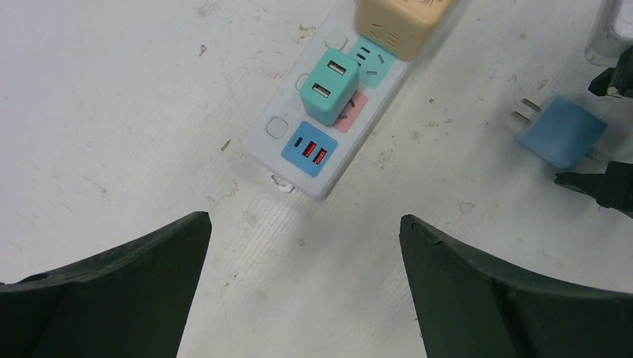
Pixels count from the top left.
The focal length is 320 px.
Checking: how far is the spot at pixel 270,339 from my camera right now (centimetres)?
It's about 28.2 cm away.

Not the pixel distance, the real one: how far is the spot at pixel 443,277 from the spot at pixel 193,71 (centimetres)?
I'd say 28.3 cm.

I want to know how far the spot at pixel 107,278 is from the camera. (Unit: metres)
Maybe 0.078 m.

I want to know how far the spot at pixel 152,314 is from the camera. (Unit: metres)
Its depth is about 0.099 m.

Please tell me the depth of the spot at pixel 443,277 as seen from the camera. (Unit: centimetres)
9.8 cm or so.

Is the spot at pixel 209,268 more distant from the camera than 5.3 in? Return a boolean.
True

